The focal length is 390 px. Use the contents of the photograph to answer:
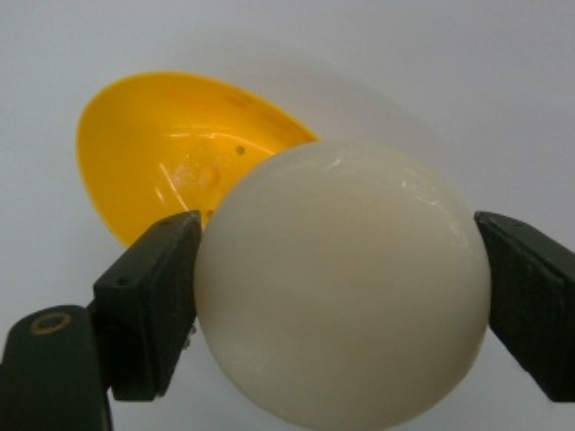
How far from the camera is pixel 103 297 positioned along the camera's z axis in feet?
0.222

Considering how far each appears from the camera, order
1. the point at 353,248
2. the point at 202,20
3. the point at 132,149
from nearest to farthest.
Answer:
the point at 353,248 → the point at 132,149 → the point at 202,20

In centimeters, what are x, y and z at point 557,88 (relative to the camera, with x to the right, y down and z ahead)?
(11.9, -5.6, 16.5)

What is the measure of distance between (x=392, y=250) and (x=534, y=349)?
0.032 metres

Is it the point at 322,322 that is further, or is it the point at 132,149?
the point at 132,149

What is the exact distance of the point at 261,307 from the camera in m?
0.086

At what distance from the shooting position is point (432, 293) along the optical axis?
0.262 feet

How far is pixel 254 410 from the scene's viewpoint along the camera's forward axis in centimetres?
20.2

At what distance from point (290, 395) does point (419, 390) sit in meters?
0.028

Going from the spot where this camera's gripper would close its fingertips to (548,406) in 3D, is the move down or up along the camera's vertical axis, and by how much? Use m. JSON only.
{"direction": "down", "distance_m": 0.080}

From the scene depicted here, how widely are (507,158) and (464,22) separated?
0.065 m

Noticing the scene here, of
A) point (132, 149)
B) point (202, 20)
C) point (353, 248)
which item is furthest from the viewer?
point (202, 20)

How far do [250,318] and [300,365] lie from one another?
0.049 ft

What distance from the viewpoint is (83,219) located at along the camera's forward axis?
0.734 feet

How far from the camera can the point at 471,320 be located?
0.082 m

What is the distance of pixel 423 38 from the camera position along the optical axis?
7.01 inches

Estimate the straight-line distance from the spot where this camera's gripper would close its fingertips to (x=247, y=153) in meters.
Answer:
0.077

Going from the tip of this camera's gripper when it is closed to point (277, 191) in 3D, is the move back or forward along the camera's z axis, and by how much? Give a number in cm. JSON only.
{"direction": "back", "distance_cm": 2.8}

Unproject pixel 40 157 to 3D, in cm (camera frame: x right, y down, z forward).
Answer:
(-14.2, -3.4, 23.0)

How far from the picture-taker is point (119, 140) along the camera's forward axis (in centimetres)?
16.7

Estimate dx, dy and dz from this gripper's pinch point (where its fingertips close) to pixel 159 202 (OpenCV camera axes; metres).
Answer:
(-0.071, -0.012, 0.064)

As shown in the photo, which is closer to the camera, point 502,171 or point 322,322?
point 322,322

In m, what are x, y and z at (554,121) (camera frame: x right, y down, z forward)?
(0.118, -0.042, 0.166)

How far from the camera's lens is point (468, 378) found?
177 millimetres

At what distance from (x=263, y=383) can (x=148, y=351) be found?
0.029 meters

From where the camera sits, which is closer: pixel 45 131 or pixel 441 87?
pixel 441 87
